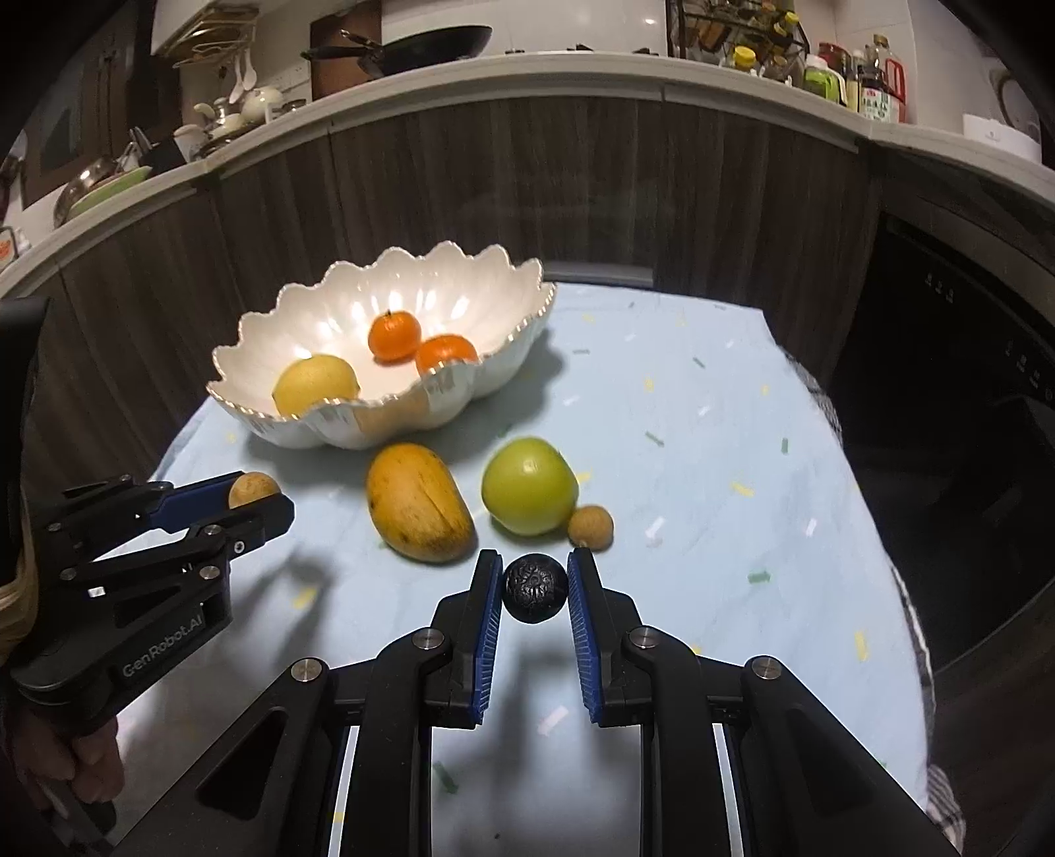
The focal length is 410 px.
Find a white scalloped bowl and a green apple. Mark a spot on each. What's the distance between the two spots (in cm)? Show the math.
White scalloped bowl: pixel (481, 298), depth: about 36.6 cm
Green apple: pixel (529, 489), depth: about 18.5 cm
Offset in the image plane: about 17.2 cm
Depth offset = 36.6 - 18.5 = 18.1 cm
Distance = sqrt(offset in the image plane^2 + depth offset^2) = sqrt(17.2^2 + 18.1^2) = 25.0 cm
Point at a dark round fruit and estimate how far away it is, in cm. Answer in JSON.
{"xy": [536, 581], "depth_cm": 11.5}
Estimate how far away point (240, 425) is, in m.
0.283
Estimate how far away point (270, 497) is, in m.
0.146
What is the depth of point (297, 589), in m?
0.184
